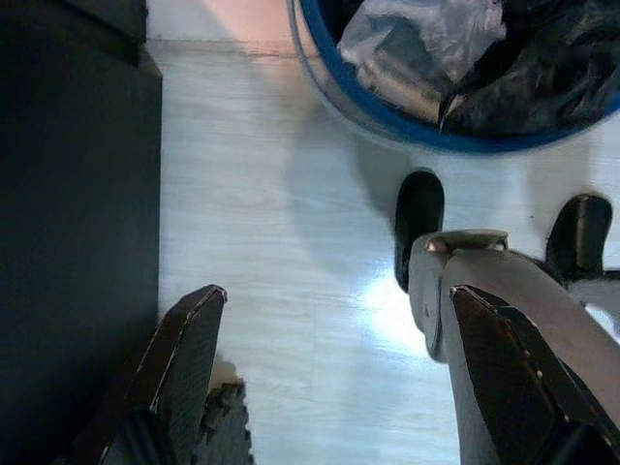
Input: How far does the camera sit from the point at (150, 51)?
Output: Close to 588 millimetres.
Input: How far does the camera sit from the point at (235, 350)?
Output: Close to 659 millimetres.
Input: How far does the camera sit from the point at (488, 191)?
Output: Close to 568 millimetres.
